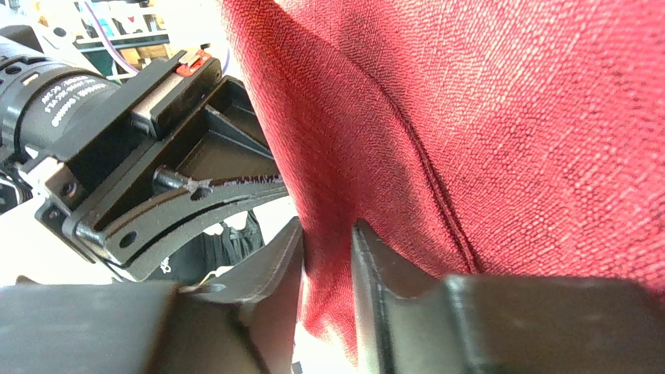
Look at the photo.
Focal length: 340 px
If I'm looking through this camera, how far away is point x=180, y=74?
~15.5 centimeters.

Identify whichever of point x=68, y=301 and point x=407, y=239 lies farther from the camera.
Point x=407, y=239.

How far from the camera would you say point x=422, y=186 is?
~11.4 centimeters.

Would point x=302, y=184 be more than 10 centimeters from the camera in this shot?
Yes.

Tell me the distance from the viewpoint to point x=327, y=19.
~14.0 centimeters.

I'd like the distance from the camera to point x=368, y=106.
~12.7 centimeters.

